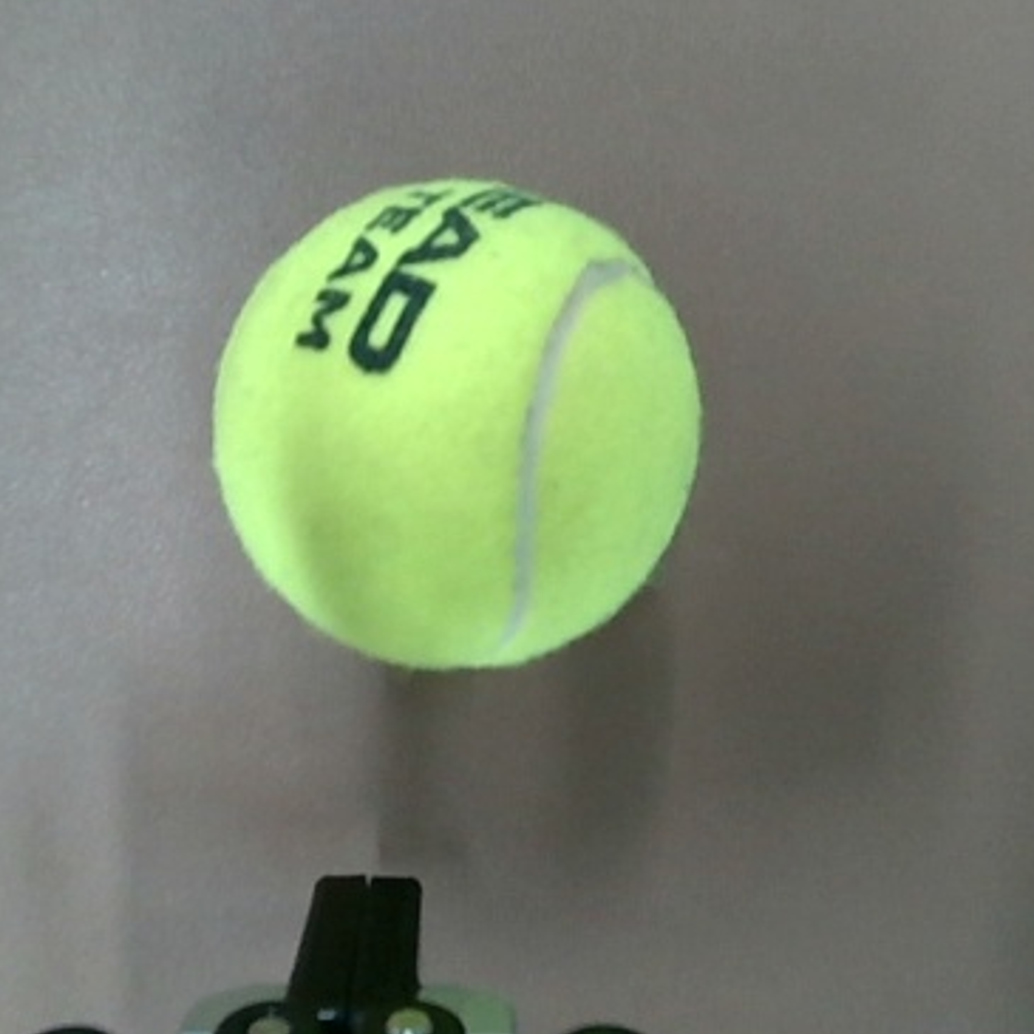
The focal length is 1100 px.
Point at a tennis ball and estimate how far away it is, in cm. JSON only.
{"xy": [460, 412], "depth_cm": 12.2}
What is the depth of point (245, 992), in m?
0.178
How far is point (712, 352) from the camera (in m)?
0.181
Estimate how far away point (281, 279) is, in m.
0.136
